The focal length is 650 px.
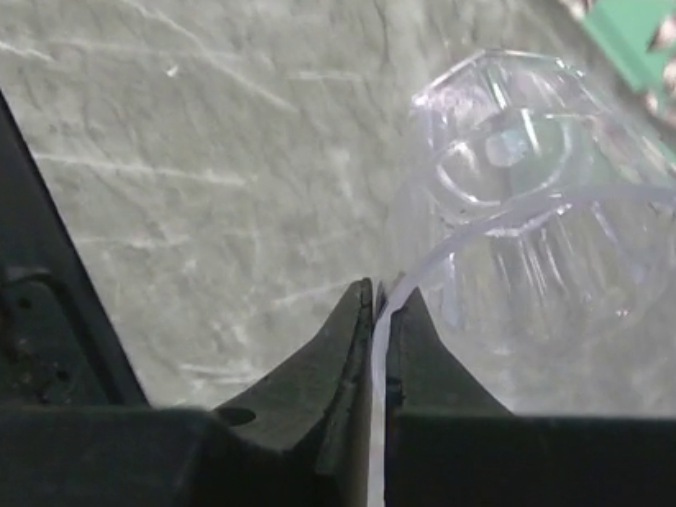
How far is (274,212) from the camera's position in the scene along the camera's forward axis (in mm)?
293

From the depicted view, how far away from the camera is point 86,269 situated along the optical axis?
0.32m

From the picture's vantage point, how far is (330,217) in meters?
0.29

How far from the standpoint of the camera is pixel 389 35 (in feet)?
0.84

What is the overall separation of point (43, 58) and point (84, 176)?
0.170ft

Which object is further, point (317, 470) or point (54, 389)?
point (54, 389)

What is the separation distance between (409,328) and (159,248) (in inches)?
8.59

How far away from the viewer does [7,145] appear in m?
0.29

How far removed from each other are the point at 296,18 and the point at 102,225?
0.13 metres

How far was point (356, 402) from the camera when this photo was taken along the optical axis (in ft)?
0.28

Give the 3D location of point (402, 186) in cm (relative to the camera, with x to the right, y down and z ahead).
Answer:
(2.9, -3.0, 28.2)

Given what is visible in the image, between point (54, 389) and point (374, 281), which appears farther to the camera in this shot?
point (54, 389)

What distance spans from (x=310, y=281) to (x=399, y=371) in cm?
21.4

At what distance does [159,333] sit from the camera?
0.33 meters

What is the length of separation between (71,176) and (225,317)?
9.3cm

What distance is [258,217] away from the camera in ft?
0.97

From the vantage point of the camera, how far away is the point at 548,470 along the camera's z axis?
32 mm

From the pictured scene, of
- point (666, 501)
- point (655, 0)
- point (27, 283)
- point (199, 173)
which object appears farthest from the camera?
point (27, 283)

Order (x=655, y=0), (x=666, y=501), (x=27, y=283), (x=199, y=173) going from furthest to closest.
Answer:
(x=27, y=283) > (x=199, y=173) > (x=655, y=0) > (x=666, y=501)

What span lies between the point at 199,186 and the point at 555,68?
161 millimetres

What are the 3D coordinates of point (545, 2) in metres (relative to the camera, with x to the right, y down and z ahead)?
(0.082, -0.100, 0.245)

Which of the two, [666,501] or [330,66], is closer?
[666,501]

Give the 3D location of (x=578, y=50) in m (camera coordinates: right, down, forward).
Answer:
(0.098, -0.083, 0.250)
